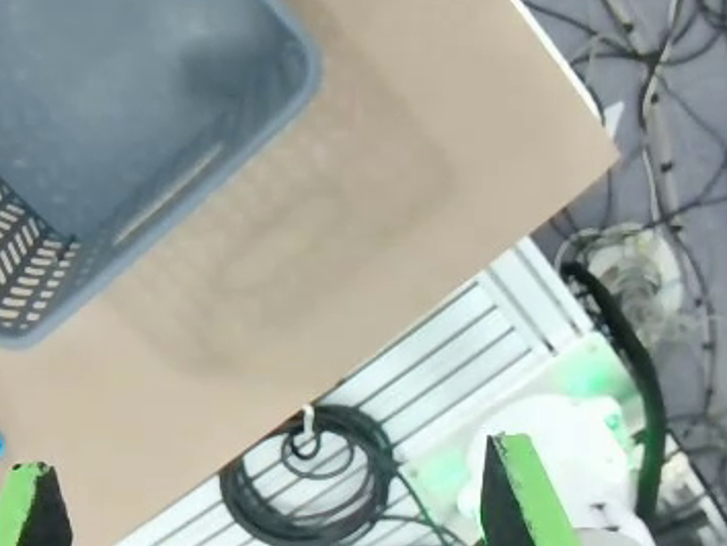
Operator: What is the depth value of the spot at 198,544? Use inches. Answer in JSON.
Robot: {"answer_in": 29.7}
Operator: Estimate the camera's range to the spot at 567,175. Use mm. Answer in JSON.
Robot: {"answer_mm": 466}
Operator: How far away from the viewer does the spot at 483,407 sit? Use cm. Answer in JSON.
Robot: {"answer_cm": 70.3}
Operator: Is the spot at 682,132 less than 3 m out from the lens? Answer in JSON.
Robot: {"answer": true}
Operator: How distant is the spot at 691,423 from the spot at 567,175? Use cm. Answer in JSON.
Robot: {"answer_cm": 141.0}
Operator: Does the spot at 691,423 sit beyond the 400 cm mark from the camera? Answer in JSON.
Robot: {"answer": false}
